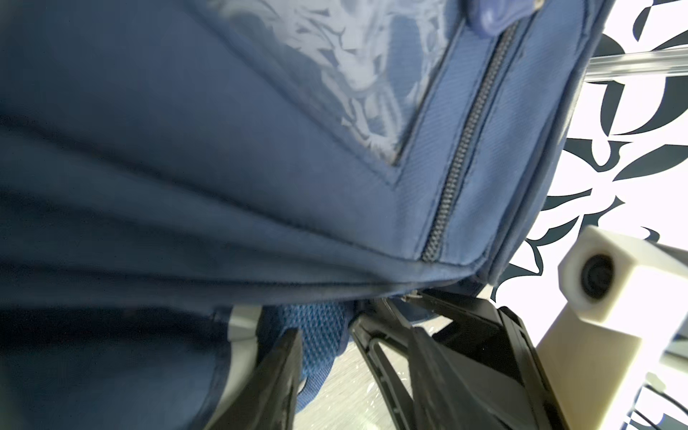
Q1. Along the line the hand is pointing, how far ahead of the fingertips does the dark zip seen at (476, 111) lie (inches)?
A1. approx. 1.3 in

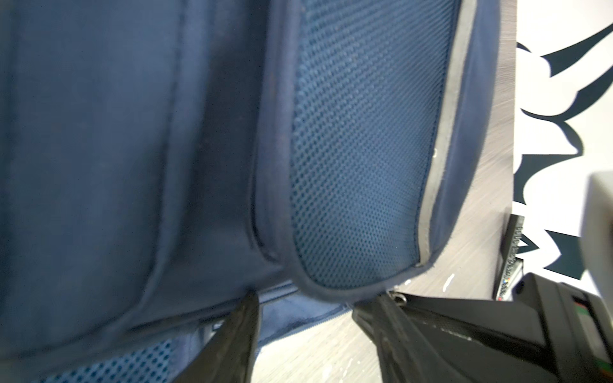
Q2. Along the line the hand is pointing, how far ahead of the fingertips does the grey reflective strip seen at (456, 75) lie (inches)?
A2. approx. 1.6 in

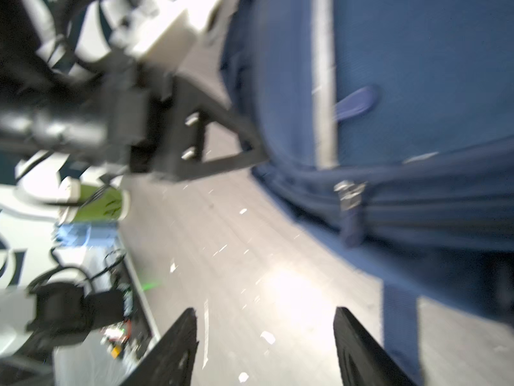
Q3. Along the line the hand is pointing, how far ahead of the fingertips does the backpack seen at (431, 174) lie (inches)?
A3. approx. 1.2 in

